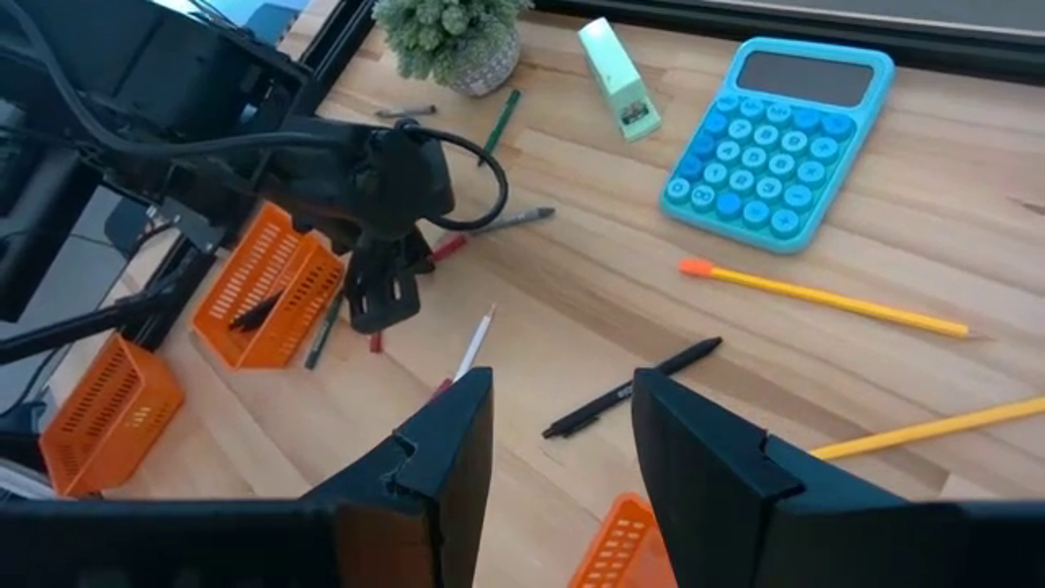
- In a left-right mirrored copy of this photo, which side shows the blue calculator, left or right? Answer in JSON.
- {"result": "left"}
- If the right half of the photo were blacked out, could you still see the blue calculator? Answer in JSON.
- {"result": "no"}
